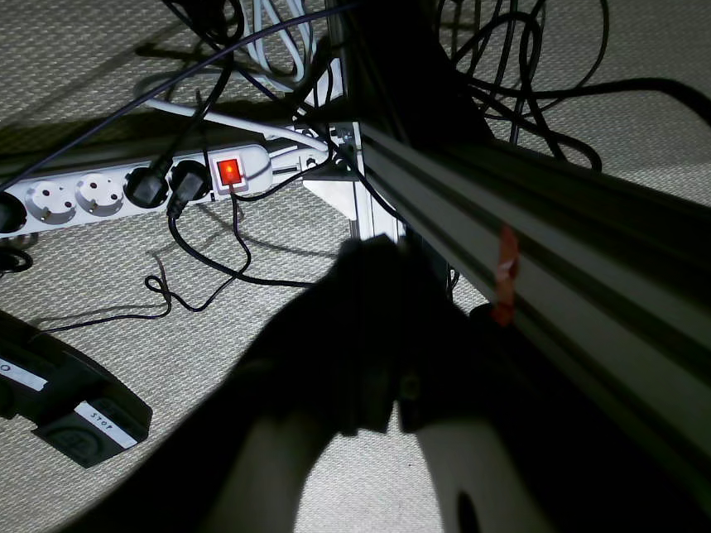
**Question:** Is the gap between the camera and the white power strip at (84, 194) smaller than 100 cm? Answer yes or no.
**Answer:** yes

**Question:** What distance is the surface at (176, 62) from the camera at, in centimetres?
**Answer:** 47.7 cm

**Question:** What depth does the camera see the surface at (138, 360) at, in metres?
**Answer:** 0.615 m

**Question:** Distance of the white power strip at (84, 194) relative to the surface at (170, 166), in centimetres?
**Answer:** 9.0 cm

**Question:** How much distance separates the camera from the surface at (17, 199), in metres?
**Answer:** 0.457 m

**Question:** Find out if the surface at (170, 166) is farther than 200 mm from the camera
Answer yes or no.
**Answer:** yes

